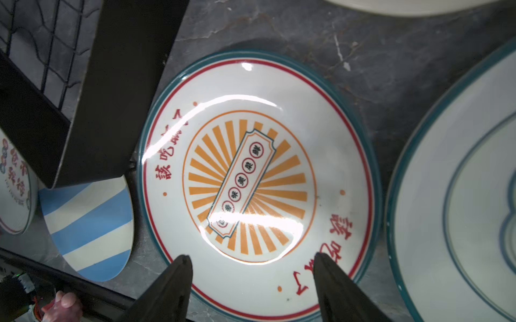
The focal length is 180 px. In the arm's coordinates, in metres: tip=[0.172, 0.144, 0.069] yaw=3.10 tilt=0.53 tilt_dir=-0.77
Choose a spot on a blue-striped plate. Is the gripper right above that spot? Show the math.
Blue-striped plate: at (86, 211)
Spot straight below the gripper: (277, 218)
Offset right in the image: about -0.274 m
Offset up in the image: about -0.038 m, after correcting for the viewing angle (in raw pixels, the point is above the landing spot)
Image right, in the arm's axes = (cos(yaw), sin(yaw)) = (cos(3.10), sin(3.10)) = (-0.999, 0.042)
Image up, in the arm's axes = (-sin(yaw), cos(yaw)) = (-0.042, -0.999)
Move = offset right * image right + offset up * image up = -0.274 * (-0.999, 0.042) + (-0.038) * (-0.042, -0.999) = (0.275, 0.026) m
New position = tip + move = (0.172, 0.144) + (0.275, 0.026) = (0.447, 0.170) m
Distance to move = sqrt(0.275^2 + 0.026^2) = 0.276 m
Lined up (within 0.02 m)? 0.276 >= 0.02, so no
